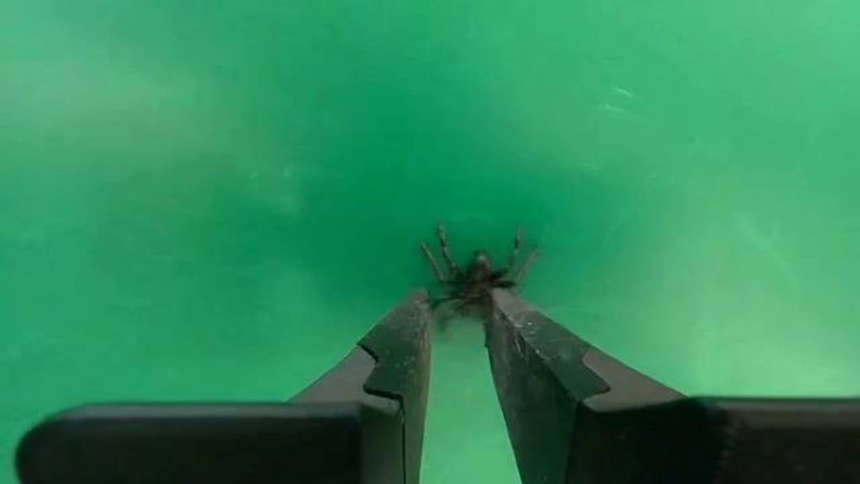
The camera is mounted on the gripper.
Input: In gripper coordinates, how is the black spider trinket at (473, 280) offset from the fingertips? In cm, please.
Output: 0.0 right; 0.9 up; 0.3 forward
